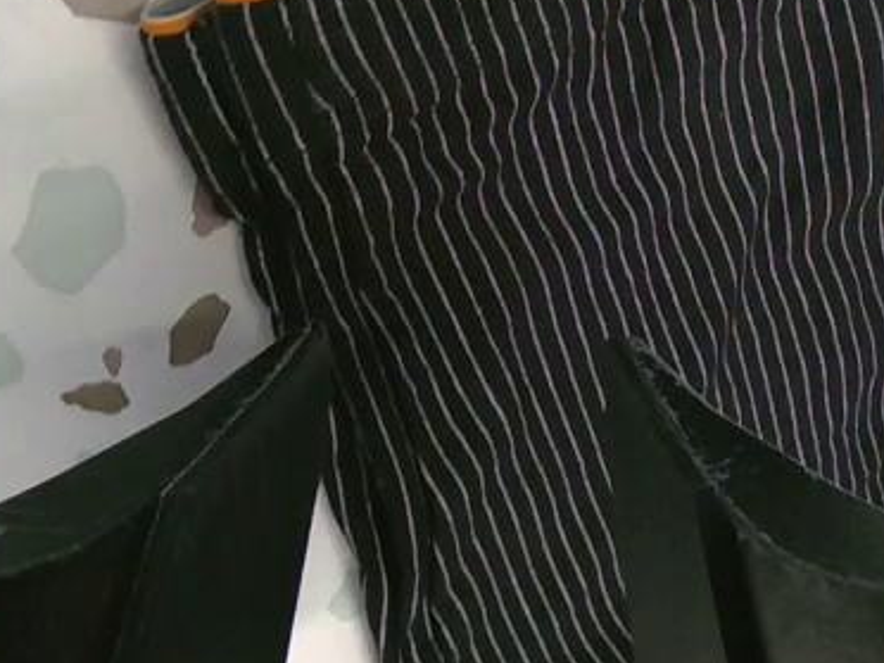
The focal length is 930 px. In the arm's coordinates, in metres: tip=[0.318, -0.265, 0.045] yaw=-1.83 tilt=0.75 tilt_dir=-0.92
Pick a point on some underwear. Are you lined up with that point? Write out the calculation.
Underwear: pixel (573, 103)
Going straight down, the gripper lands at: (397, 298)
Error right in the image ≈ 0.038 m
Error up in the image ≈ 0.033 m
Image right, in the arm's axes = (cos(yaw), sin(yaw)) = (cos(-1.83), sin(-1.83)) = (-0.256, -0.967)
Image up, in the arm's axes = (-sin(yaw), cos(yaw)) = (0.967, -0.256)
Move = error right · image right + error up · image up = 0.038 · (-0.256, -0.967) + 0.033 · (0.967, -0.256) = (0.022, -0.045) m
New position = tip + move = (0.318, -0.265) + (0.022, -0.045) = (0.340, -0.310) m
Length of the move = √(0.022² + (-0.045)²) = 0.050 m
Lined up (within 0.02 m)? 0.050 ≥ 0.02, so no
